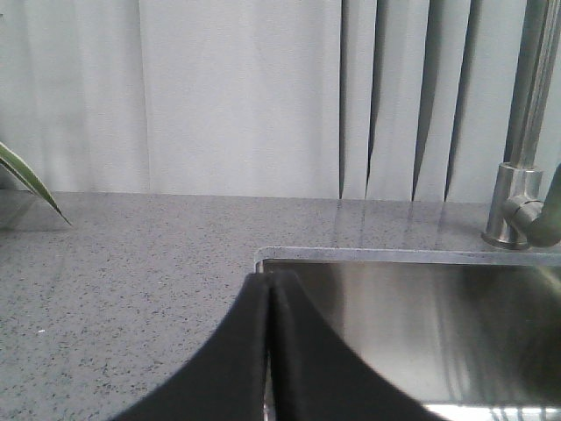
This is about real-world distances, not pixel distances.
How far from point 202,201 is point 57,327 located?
0.980ft

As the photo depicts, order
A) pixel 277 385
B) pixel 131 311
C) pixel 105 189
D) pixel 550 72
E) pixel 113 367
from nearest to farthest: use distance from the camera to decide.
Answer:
pixel 277 385 → pixel 113 367 → pixel 131 311 → pixel 550 72 → pixel 105 189

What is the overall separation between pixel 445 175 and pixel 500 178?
0.459ft

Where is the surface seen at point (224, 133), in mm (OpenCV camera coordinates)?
(-63, -83, 609)

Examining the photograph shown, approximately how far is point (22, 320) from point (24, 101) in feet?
1.213

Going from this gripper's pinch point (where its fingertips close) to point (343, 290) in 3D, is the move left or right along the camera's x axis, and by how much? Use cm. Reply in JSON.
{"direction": "right", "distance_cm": 7.9}

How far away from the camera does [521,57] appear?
0.452 metres

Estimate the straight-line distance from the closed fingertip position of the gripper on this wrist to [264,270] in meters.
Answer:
0.302

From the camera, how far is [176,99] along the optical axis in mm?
596

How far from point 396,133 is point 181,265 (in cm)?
35.5

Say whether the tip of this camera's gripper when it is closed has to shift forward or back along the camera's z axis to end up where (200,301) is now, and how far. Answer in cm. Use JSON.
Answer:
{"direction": "forward", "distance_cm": 24.1}

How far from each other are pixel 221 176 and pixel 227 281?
0.260m

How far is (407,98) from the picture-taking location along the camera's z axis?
0.587 meters

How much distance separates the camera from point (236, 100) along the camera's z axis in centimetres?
59.7

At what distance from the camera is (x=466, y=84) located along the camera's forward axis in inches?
22.77

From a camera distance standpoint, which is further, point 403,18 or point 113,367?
point 403,18

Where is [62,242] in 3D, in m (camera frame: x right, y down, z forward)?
(-0.223, 0.054, 0.468)

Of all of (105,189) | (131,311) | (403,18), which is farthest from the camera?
(105,189)

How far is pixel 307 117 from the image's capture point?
60.1 cm

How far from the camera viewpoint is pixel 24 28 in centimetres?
56.0

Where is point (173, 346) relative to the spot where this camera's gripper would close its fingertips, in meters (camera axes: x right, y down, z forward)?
(-0.068, 0.079, 0.186)

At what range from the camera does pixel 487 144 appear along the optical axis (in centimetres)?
60.2

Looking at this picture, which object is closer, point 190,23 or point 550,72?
point 550,72

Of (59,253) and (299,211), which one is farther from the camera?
(299,211)

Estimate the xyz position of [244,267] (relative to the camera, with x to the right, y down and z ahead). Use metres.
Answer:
(-0.025, 0.073, 0.424)

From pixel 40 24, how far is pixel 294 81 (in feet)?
1.098

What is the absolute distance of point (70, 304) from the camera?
354 millimetres
